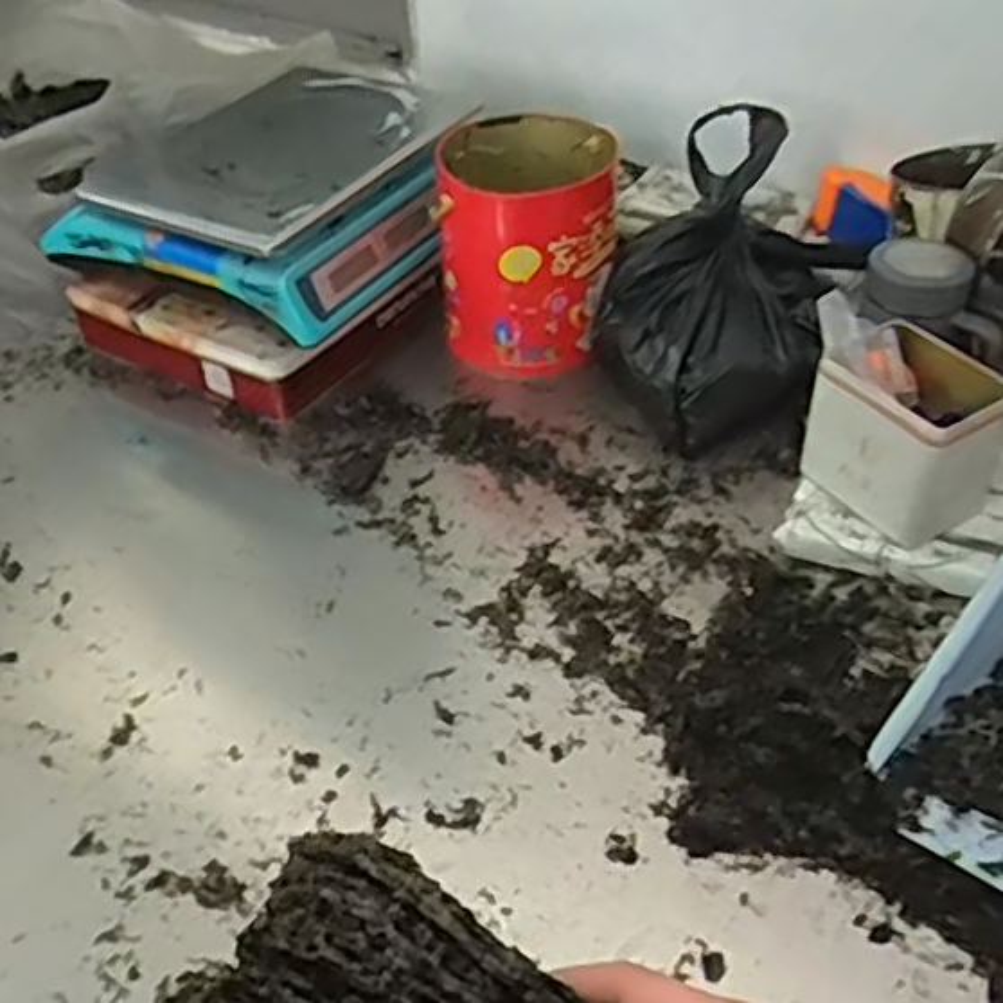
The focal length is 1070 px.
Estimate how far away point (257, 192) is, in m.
0.965
